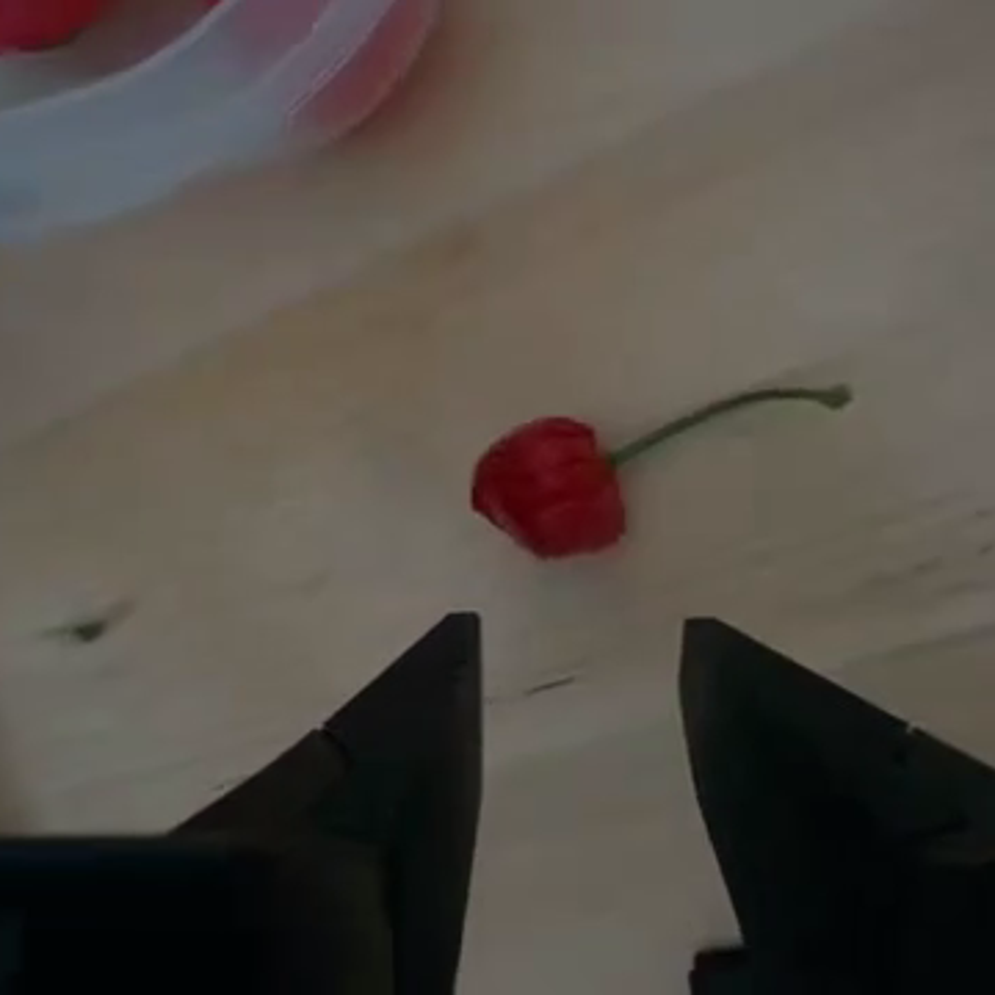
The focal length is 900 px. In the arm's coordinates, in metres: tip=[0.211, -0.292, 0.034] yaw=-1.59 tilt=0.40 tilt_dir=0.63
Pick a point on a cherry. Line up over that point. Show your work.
Cherry: at (548, 485)
Where the gripper would land: (619, 611)
Offset right in the picture ≈ -0.009 m
Offset up in the picture ≈ 0.021 m
Picture right, in the arm's axes = (cos(yaw), sin(yaw)) = (cos(-1.59), sin(-1.59)) = (-0.019, -1.000)
Picture up, in the arm's axes = (-sin(yaw), cos(yaw)) = (1.000, -0.019)
Move = offset right · picture right + offset up · picture up = -0.009 · (-0.019, -1.000) + 0.021 · (1.000, -0.019) = (0.021, 0.009) m
New position = tip + move = (0.211, -0.292) + (0.021, 0.009) = (0.232, -0.283) m
Length of the move = √(0.021² + 0.009²) = 0.023 m
Already lined up (within 0.02 m)? 0.023 ≥ 0.02, so no
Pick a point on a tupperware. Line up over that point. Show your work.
Tupperware: at (20, 169)
Where the gripper would land: (619, 611)
Offset right in the picture ≈ -0.088 m
Offset up in the picture ≈ 0.070 m
Picture right, in the arm's axes = (cos(yaw), sin(yaw)) = (cos(-1.59), sin(-1.59)) = (-0.019, -1.000)
Picture up, in the arm's axes = (-sin(yaw), cos(yaw)) = (1.000, -0.019)
Move = offset right · picture right + offset up · picture up = -0.088 · (-0.019, -1.000) + 0.070 · (1.000, -0.019) = (0.072, 0.087) m
New position = tip + move = (0.211, -0.292) + (0.072, 0.087) = (0.283, -0.205) m
Length of the move = √(0.072² + 0.087²) = 0.113 m
Already lined up (within 0.02 m)? 0.113 ≥ 0.02, so no
